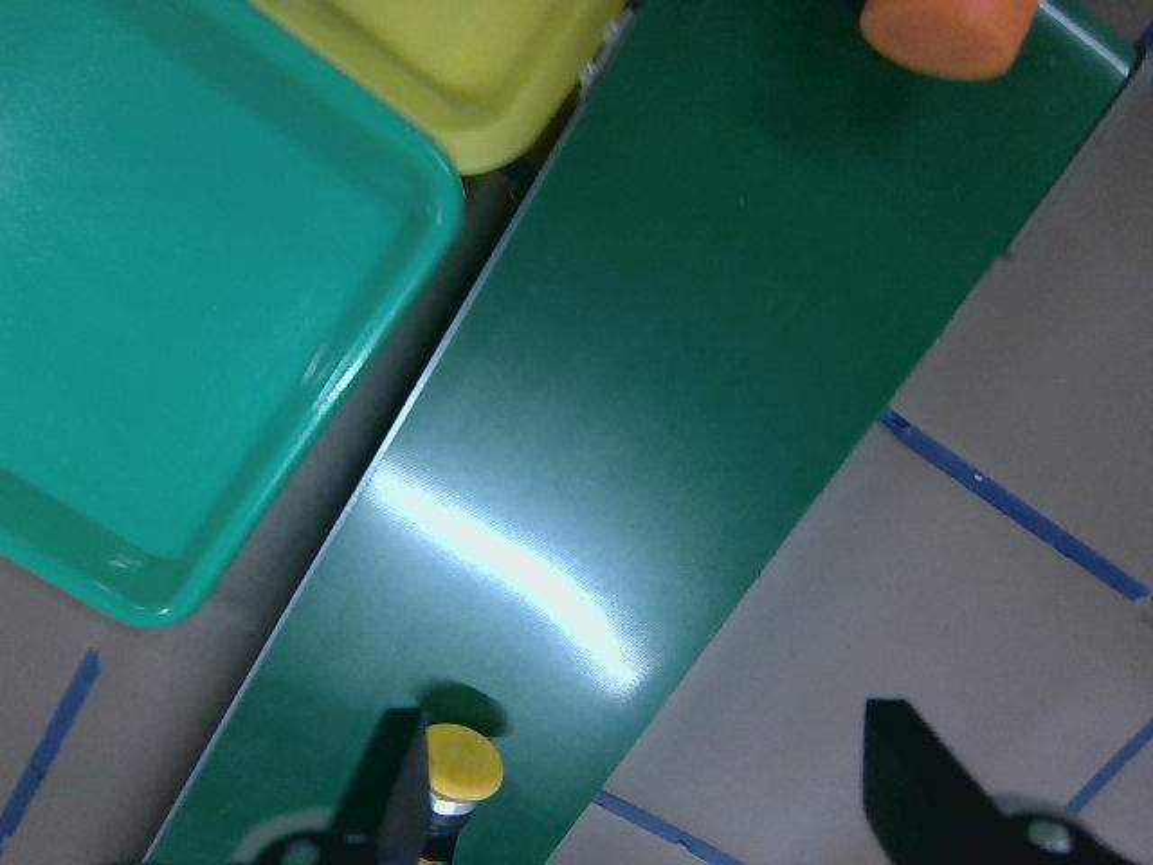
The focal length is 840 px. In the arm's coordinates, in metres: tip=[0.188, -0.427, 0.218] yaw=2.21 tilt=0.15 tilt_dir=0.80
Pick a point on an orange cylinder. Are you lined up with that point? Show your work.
Orange cylinder: pixel (962, 40)
Spot straight below the gripper: (602, 481)
Gap right in the picture ≈ 0.095 m
Gap up in the picture ≈ 0.140 m
Picture right, in the arm's axes = (cos(yaw), sin(yaw)) = (cos(2.21), sin(2.21)) = (-0.597, 0.803)
Picture up, in the arm's axes = (-sin(yaw), cos(yaw)) = (-0.803, -0.597)
Move = gap right × picture right + gap up × picture up = 0.095 × (-0.597, 0.803) + 0.140 × (-0.803, -0.597) = (-0.169, -0.007) m
New position = tip + move = (0.188, -0.427) + (-0.169, -0.007) = (0.019, -0.434) m
Distance to move = √((-0.169)² + (-0.007)²) = 0.169 m
Lined up (within 0.02 m)? 0.169 ≥ 0.02, so no
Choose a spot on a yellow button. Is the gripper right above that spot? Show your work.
Yellow button: pixel (465, 770)
Spot straight below the gripper: (602, 481)
Gap right in the picture ≈ -0.056 m
Gap up in the picture ≈ -0.112 m
Picture right, in the arm's axes = (cos(yaw), sin(yaw)) = (cos(2.21), sin(2.21)) = (-0.597, 0.803)
Picture up, in the arm's axes = (-sin(yaw), cos(yaw)) = (-0.803, -0.597)
Move = gap right × picture right + gap up × picture up = -0.056 × (-0.597, 0.803) + (-0.112) × (-0.803, -0.597) = (0.123, 0.022) m
New position = tip + move = (0.188, -0.427) + (0.123, 0.022) = (0.311, -0.405) m
Distance to move = √(0.123² + 0.022²) = 0.125 m
Lined up (within 0.02 m)? 0.125 ≥ 0.02, so no
